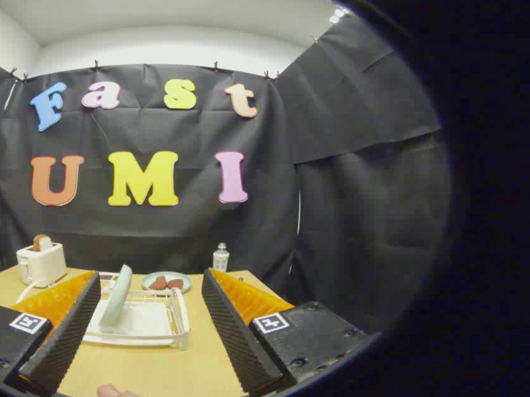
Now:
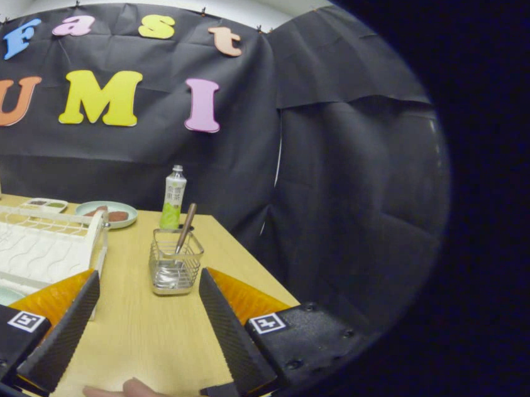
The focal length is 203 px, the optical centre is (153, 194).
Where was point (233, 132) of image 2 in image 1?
[258, 195]
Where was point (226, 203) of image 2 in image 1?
[257, 256]
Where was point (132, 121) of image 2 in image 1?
[174, 201]
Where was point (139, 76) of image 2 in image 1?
[174, 156]
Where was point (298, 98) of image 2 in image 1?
[308, 154]
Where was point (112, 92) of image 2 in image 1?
[153, 174]
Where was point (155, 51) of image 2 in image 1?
[183, 125]
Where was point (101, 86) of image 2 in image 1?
[143, 168]
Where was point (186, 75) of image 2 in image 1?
[214, 148]
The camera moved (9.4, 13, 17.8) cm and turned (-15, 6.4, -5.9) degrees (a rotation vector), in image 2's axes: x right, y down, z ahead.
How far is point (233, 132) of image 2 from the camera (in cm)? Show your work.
Match in image 1: (258, 195)
Lens distortion: too large to triangulate
Estimated depth ≈ 85.5 cm
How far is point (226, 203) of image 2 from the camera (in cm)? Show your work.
Match in image 1: (257, 256)
Lens distortion: too large to triangulate
Estimated depth ≈ 91.4 cm
